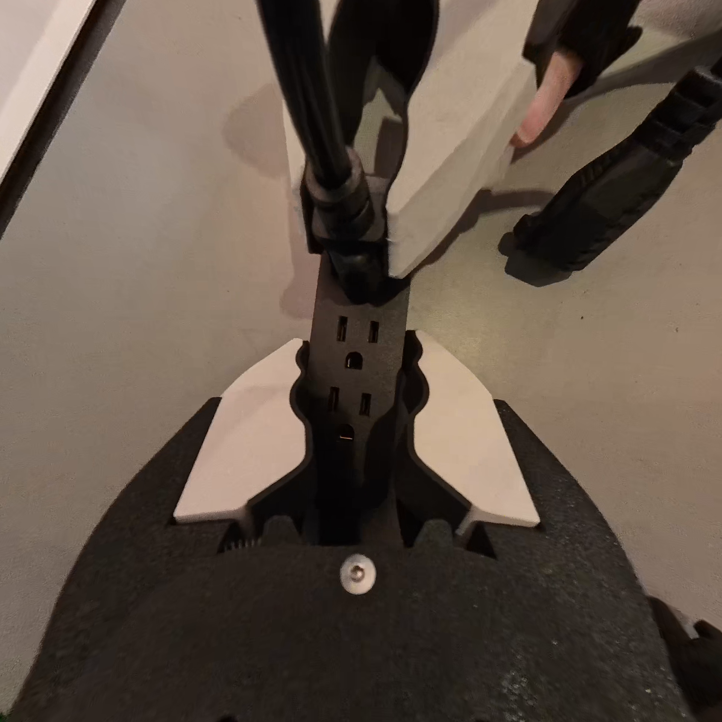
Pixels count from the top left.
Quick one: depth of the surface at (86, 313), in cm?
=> approximately 15.5 cm
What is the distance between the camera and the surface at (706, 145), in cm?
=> approximately 14.5 cm
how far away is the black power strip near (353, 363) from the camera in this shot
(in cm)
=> approximately 12.3 cm
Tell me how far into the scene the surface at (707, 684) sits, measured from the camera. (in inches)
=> approximately 4.0 in
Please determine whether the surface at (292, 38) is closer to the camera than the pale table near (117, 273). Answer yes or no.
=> yes
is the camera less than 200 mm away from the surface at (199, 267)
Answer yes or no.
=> yes
